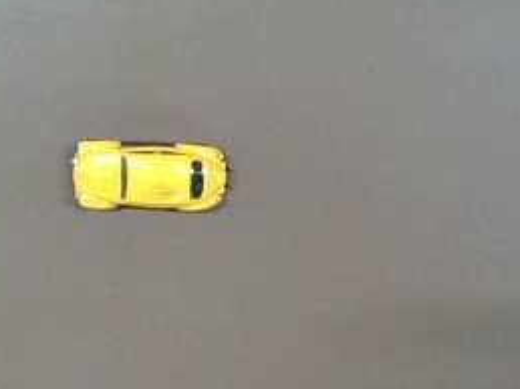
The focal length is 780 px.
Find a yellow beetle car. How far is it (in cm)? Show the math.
Pixel: (150, 176)
Edge pixels: (71, 174), (228, 178)
Span in pixels = sqrt((228 - 71)^2 + (178 - 174)^2) = 157 px
Real span ≈ 10.8 cm
Distance from the camera = focal length * real span / span in pixels = 780 * 10.8 / 157 = 53.7 cm
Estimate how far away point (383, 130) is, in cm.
54.6
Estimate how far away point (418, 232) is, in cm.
56.2
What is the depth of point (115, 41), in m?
0.536
